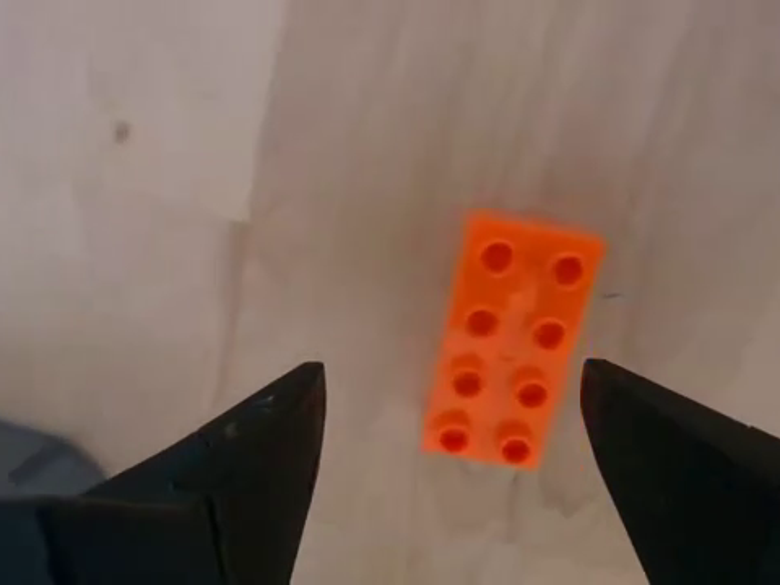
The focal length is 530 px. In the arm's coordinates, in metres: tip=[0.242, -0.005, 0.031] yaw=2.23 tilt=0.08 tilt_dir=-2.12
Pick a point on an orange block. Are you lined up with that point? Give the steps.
Orange block: pixel (530, 262)
Spot straight below the gripper: (447, 357)
Error right in the image ≈ 0.019 m
Error up in the image ≈ 0.022 m
Image right, in the arm's axes = (cos(yaw), sin(yaw)) = (cos(2.23), sin(2.23)) = (-0.612, 0.790)
Image up, in the arm's axes = (-sin(yaw), cos(yaw)) = (-0.790, -0.612)
Move = error right * image right + error up * image up = 0.019 * (-0.612, 0.790) + 0.022 * (-0.790, -0.612) = (-0.029, 0.002) m
New position = tip + move = (0.242, -0.005) + (-0.029, 0.002) = (0.213, -0.003) m
Length of the move = sqrt((-0.029)^2 + 0.002^2) = 0.029 m
Lined up (within 0.02 m)? 0.029 >= 0.02, so no
